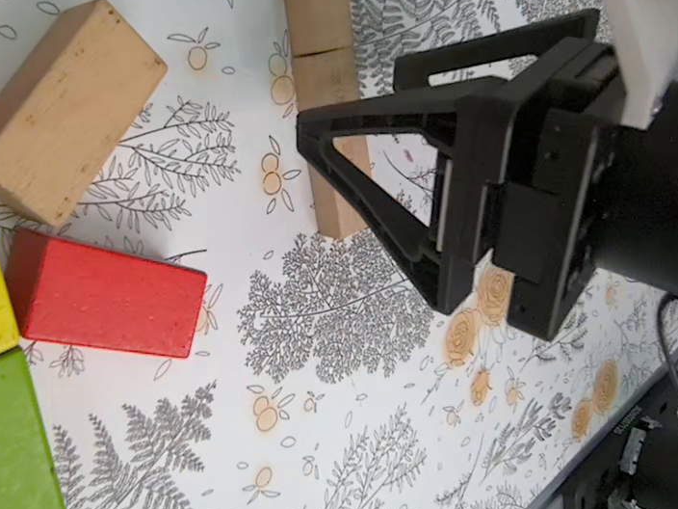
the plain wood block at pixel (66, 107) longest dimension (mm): 61
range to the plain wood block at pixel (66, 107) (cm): 18.6
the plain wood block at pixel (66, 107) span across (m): 0.035
